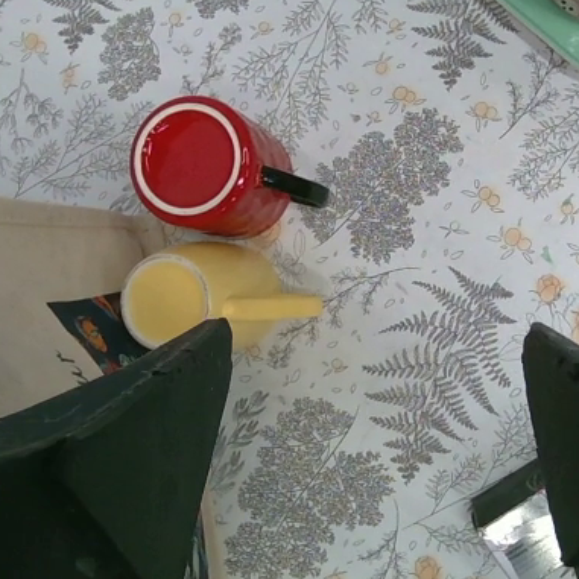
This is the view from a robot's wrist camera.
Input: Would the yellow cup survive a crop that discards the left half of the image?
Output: no
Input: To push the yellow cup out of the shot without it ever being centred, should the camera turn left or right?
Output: right
